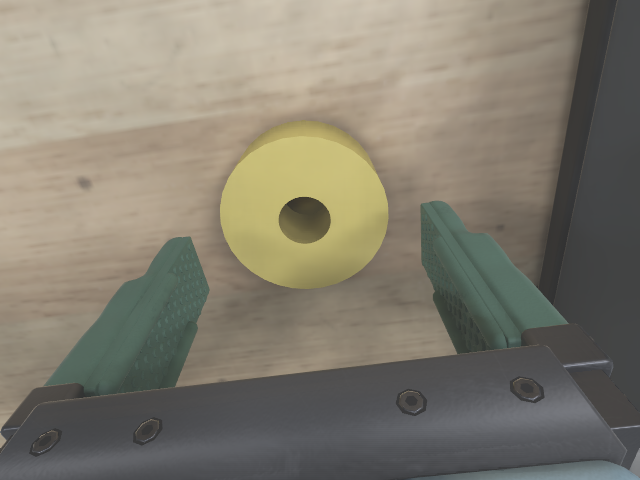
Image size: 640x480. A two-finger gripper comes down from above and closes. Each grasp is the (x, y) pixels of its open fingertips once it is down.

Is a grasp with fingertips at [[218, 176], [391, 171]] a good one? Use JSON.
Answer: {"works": true}

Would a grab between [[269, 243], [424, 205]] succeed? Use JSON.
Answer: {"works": false, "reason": "finger_hits_object"}

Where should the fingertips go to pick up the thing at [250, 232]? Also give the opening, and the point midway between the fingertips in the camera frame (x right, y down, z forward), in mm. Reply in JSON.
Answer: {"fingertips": [[220, 180], [390, 193]], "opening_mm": 90, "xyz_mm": [-7, -28, 194]}

